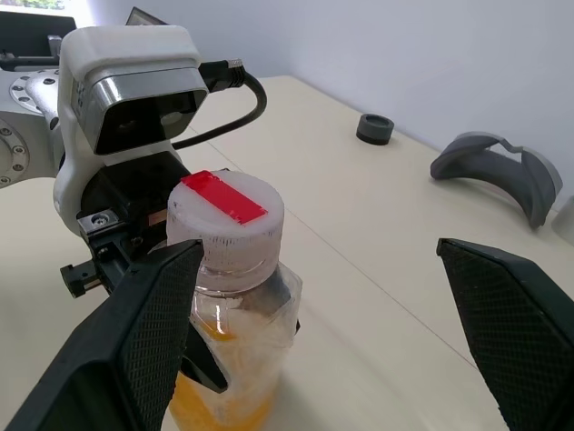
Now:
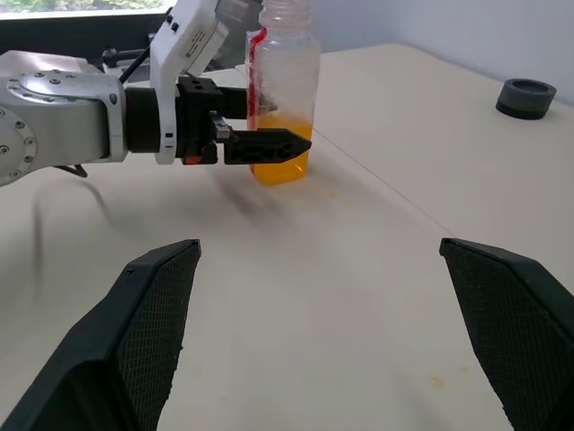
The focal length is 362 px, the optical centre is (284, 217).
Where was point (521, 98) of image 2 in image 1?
[372, 130]
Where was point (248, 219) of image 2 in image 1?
hidden
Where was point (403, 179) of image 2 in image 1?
[280, 186]
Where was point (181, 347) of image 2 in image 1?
on the gripper
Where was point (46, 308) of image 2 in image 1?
out of view
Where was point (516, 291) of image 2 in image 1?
on the gripper
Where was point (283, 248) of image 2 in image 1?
hidden
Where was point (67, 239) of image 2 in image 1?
out of view
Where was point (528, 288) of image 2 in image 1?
on the gripper
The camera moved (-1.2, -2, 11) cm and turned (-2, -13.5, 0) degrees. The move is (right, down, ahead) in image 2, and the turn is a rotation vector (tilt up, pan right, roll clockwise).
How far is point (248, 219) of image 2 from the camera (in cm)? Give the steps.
Same point in image 1: hidden, so can't triangulate
Depth ~ 30.5 cm
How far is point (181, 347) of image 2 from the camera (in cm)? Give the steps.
Same point in image 1: it moves with the camera, so can't triangulate
Depth ~ 8.6 cm
